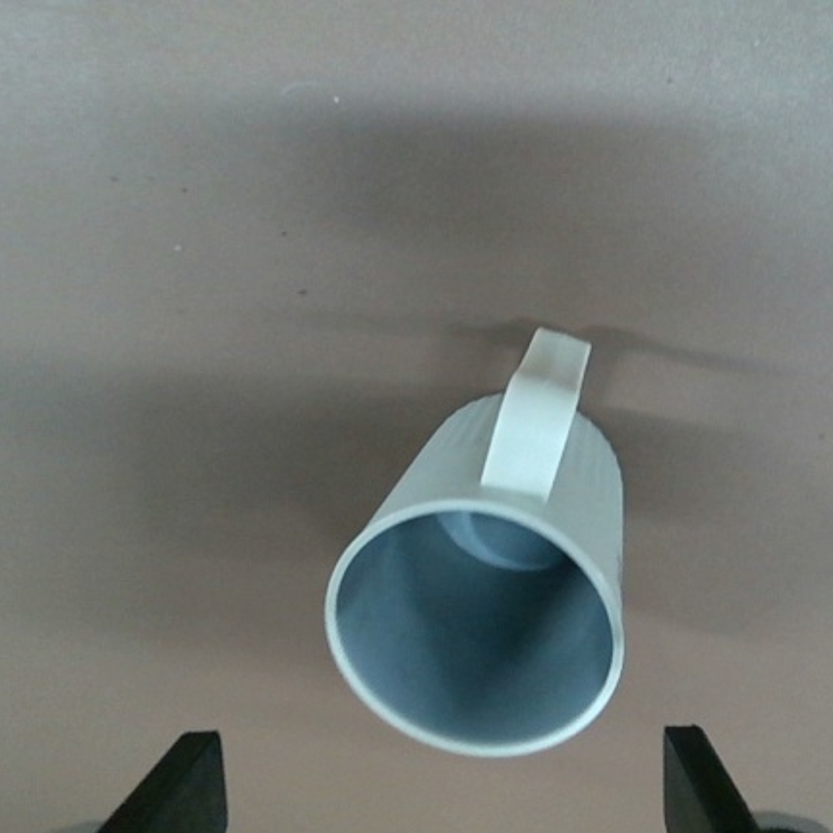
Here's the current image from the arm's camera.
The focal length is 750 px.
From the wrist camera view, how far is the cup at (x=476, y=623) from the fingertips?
11 centimetres.
